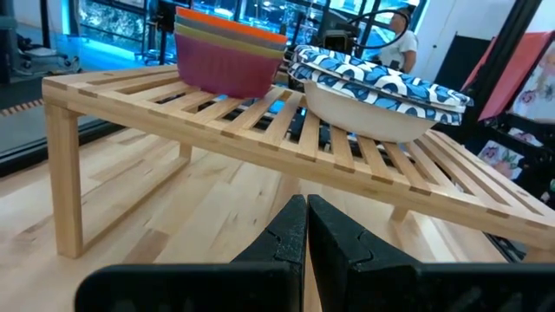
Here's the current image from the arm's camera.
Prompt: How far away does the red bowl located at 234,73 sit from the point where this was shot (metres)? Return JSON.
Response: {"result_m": 0.275}

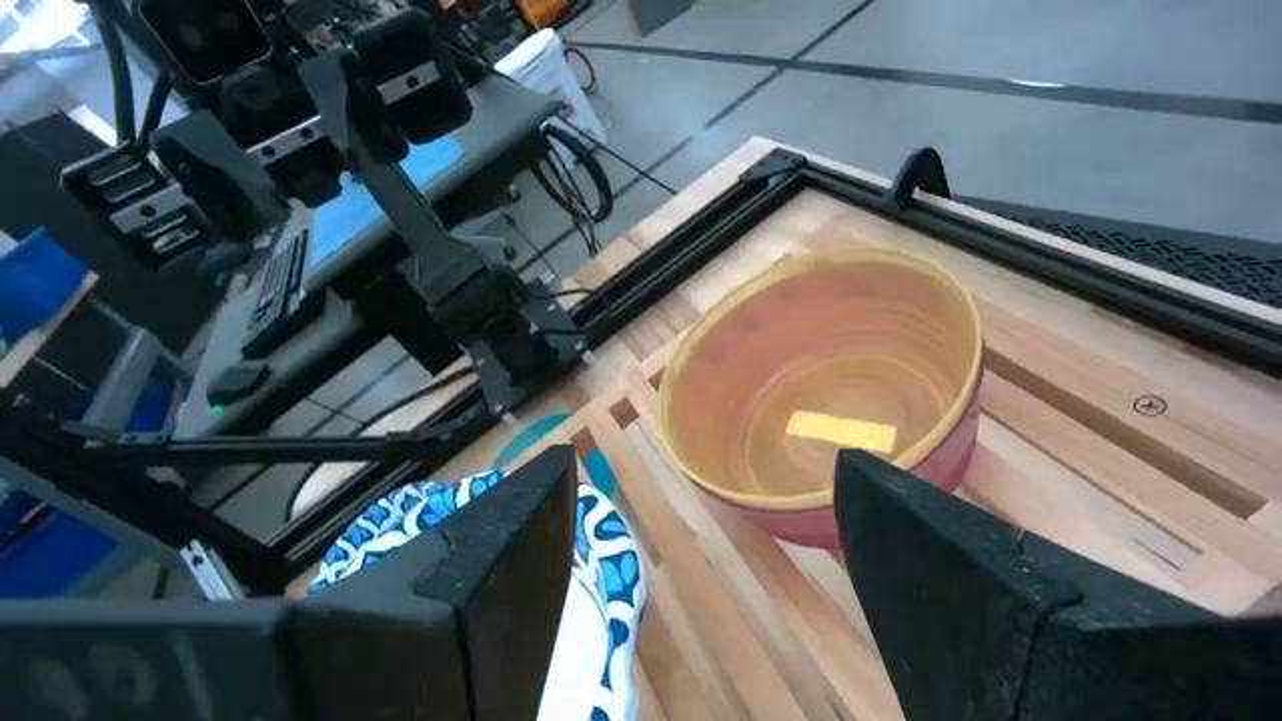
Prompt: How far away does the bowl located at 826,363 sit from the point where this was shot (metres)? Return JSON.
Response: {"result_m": 0.284}

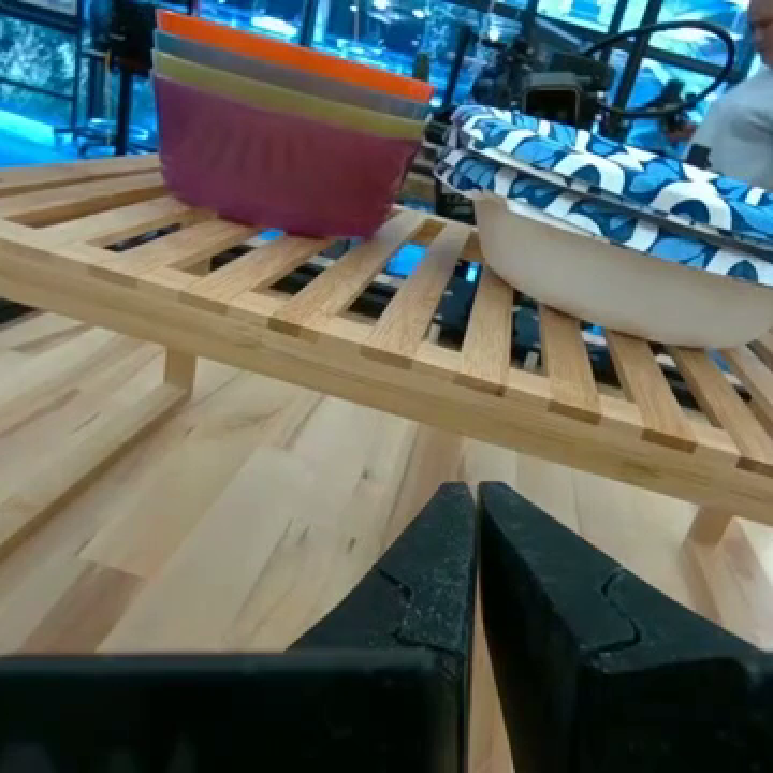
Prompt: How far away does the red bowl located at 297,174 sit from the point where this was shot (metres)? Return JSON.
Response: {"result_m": 0.273}

